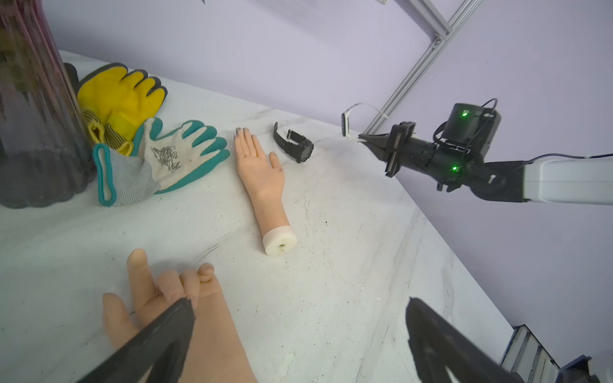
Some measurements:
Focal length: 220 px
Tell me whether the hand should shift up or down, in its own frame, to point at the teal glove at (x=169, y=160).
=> down
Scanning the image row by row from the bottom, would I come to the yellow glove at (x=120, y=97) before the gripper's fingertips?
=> nope
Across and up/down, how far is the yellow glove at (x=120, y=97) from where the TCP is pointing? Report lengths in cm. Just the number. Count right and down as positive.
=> -28.9, -5.4
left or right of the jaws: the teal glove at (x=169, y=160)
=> left
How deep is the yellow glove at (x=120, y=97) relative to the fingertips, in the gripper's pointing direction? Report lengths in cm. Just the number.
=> 30.5
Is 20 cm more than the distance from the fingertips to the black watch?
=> nope
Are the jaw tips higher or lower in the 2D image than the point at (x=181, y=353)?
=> higher
